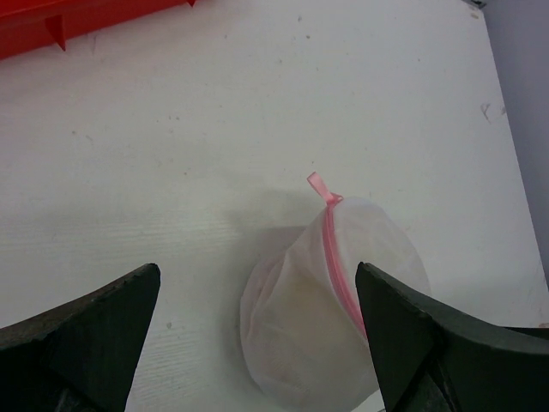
* **point x=212, y=379 depth (from camera):** 30.8 centimeters.
* **distance from camera to the bra at x=300, y=330:** 26.6 centimeters.
* **the bag at x=317, y=309 camera range:** 26.2 centimeters.
* **estimated 3D distance, the bag at x=317, y=309 to the bra at x=300, y=330:** 2.3 centimeters.
* **point x=185, y=378 → point x=81, y=63 length:** 30.1 centimeters.
* **closer to camera (point x=304, y=59 vs point x=185, y=378):** Point x=185, y=378.
* **point x=443, y=386 vs point x=81, y=63 closest:** Point x=443, y=386.
